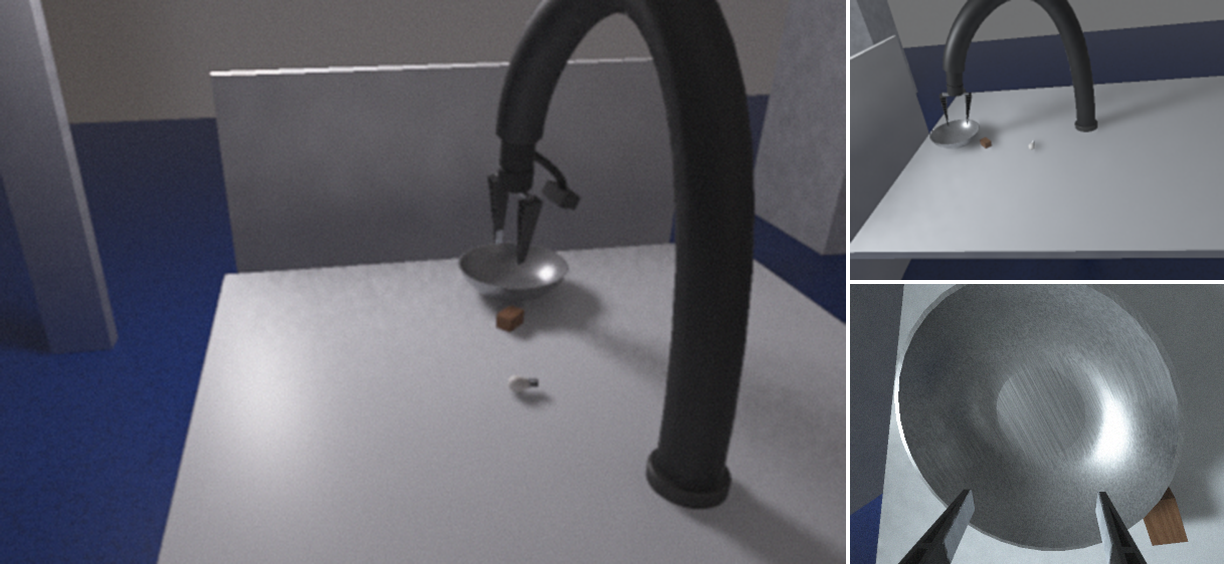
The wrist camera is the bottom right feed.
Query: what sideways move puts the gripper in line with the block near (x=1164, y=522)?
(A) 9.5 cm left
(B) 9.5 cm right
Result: (B)
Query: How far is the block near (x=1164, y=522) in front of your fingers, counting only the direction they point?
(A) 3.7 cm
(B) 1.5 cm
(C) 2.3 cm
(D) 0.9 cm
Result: (A)
